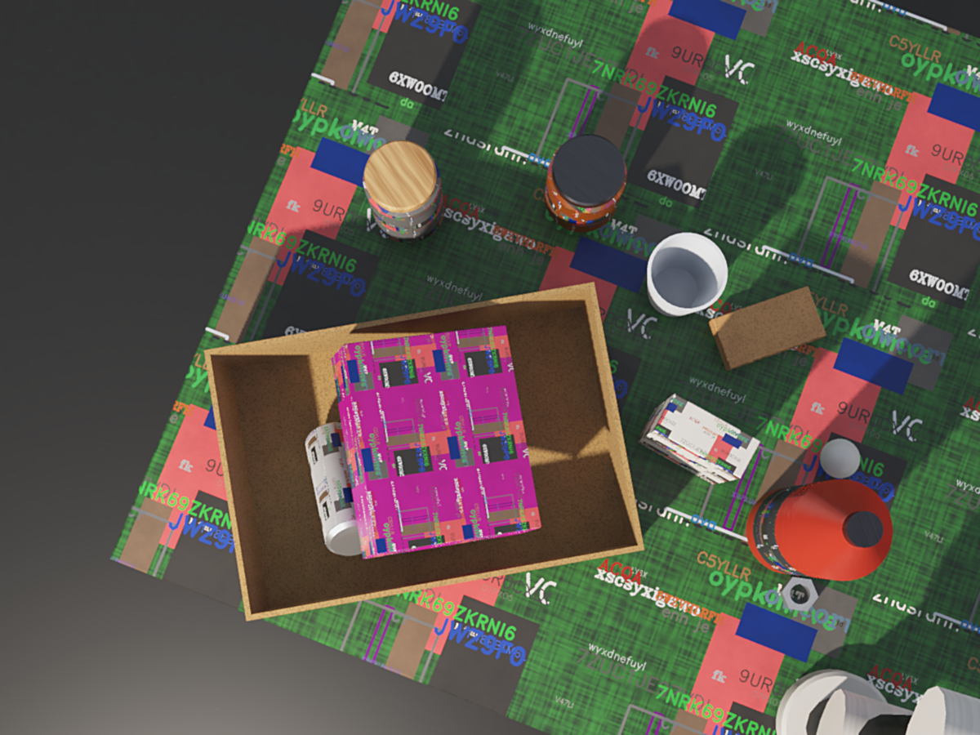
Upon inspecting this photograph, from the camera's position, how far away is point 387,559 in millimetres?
1515

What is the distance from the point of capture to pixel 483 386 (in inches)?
54.73

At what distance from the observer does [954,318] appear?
154.6cm

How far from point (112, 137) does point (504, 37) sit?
935mm

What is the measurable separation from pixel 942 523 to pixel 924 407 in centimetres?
12.0

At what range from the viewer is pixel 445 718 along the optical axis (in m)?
2.198

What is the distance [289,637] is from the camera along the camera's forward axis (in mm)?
2211

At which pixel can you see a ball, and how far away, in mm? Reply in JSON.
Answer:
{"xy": [839, 458], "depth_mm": 1490}

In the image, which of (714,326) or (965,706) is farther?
(714,326)

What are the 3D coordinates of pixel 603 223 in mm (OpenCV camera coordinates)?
(118, -150, 1539)

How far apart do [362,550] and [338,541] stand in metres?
0.030

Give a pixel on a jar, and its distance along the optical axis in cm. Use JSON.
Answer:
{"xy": [404, 191], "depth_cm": 140.6}

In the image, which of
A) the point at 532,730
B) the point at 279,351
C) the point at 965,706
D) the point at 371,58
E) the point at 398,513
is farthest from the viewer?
the point at 532,730

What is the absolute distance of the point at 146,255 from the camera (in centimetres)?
227.7

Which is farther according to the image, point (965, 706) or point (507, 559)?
point (507, 559)

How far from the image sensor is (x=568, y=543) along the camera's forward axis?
1.517 m

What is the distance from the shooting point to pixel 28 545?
2.227 m

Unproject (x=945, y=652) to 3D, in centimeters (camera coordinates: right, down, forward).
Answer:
(46.3, 29.0, 150.7)

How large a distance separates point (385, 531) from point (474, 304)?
24.1cm
